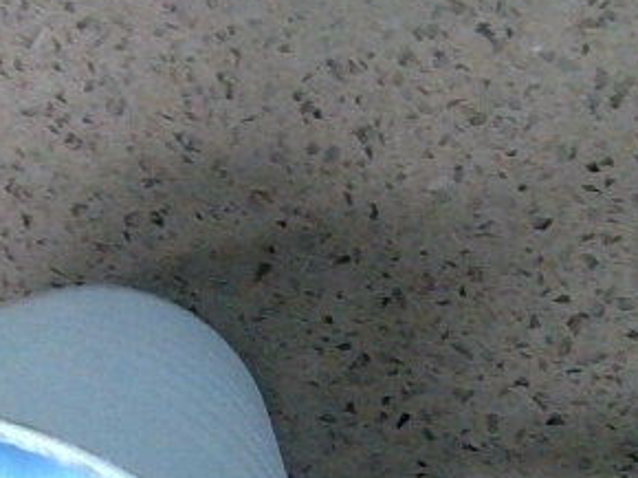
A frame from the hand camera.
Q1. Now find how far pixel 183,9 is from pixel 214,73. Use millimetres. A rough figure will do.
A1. 12 mm

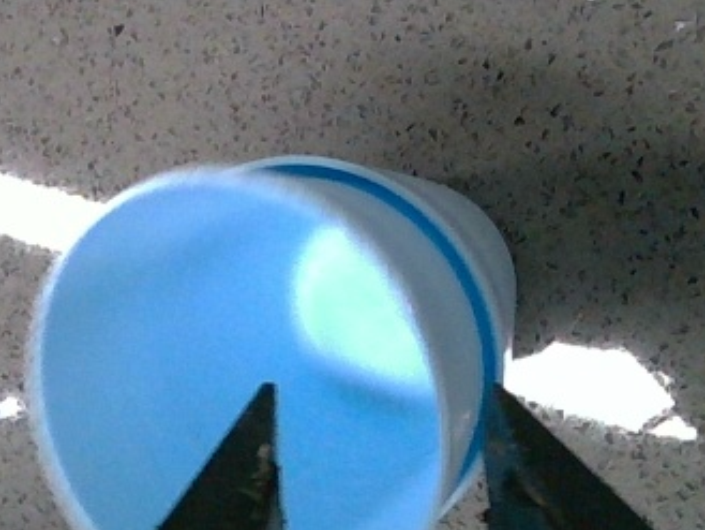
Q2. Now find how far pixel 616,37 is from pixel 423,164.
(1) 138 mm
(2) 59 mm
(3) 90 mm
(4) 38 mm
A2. 2

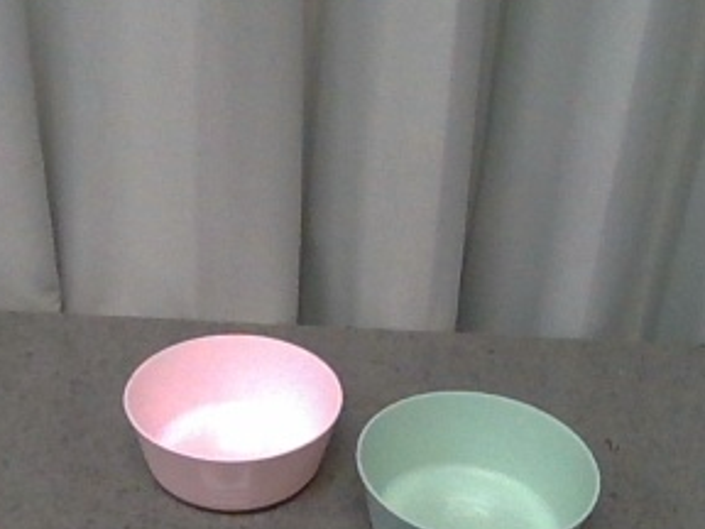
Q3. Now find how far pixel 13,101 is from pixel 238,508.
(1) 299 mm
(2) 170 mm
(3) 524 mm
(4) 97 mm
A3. 1

